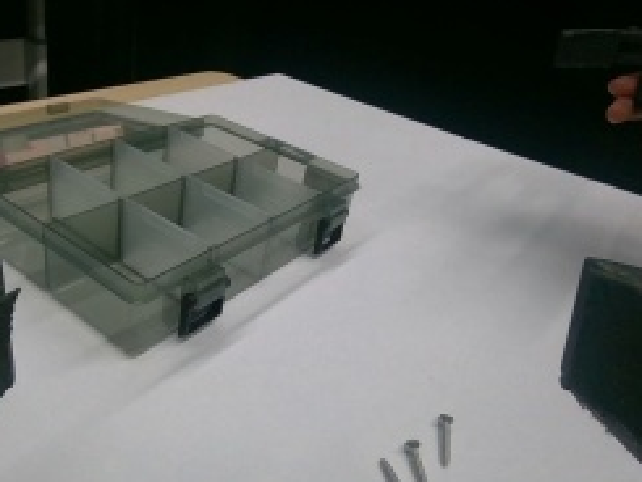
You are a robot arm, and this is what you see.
The scene depth at the surface at x=300, y=208 is 317 millimeters.
Seen from the camera, of the surface at x=420, y=313 and the surface at x=205, y=252 the further one is the surface at x=420, y=313.
Comparing the surface at x=538, y=239 and the surface at x=58, y=276, the more distant object is the surface at x=538, y=239.
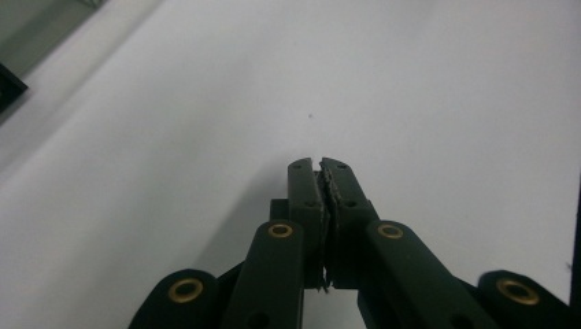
The scene depth at the surface at x=518, y=137 is 148 millimeters.
Seen from the camera, of the surface at x=528, y=243 and the surface at x=39, y=25 the further one is the surface at x=528, y=243.
Comparing the surface at x=133, y=311 and the surface at x=448, y=178, the more distant object is the surface at x=448, y=178.
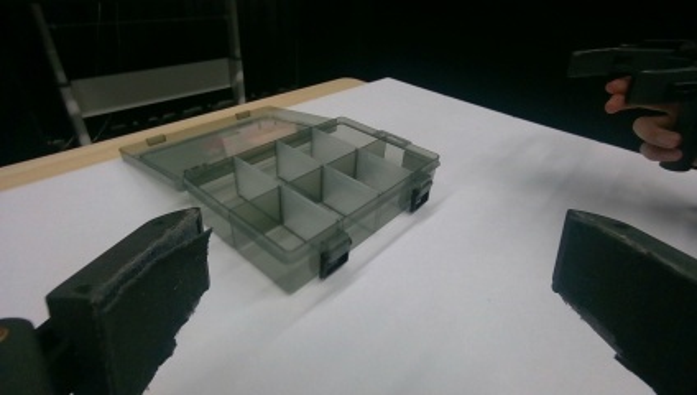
The scene depth at the surface at x=232, y=111 is 562 millimeters.
Seen from the camera, of the surface at x=390, y=343 and the surface at x=396, y=221 the further one is the surface at x=396, y=221.
Comparing the surface at x=673, y=229 and the surface at x=129, y=260, the more distant object is the surface at x=673, y=229.
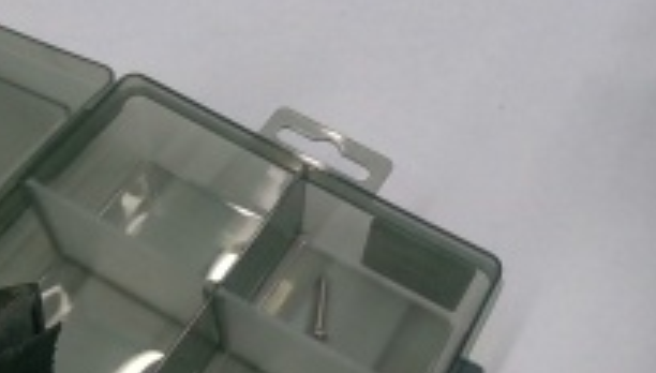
The scene depth at the surface at x=422, y=226 is 199 millimeters.
Seen from the camera, of the surface at x=94, y=85 and the surface at x=574, y=43 the further one is the surface at x=574, y=43.
